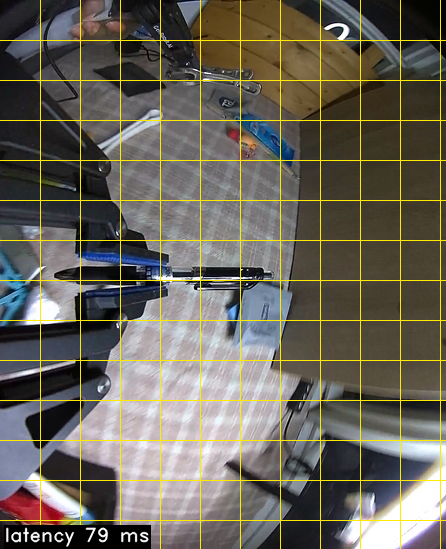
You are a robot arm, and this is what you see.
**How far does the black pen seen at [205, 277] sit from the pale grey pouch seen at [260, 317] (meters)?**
0.122 m.

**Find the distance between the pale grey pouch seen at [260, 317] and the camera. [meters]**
0.226 m.

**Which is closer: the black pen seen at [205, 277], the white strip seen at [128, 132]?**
The black pen.

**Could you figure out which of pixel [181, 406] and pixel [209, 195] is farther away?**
Pixel [209, 195].

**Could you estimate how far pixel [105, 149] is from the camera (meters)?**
0.191 m.

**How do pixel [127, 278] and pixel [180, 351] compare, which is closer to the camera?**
Pixel [127, 278].

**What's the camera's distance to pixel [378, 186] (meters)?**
0.199 m.

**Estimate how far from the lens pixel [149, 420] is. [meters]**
0.170 m.

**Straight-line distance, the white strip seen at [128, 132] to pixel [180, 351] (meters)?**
0.261 m.

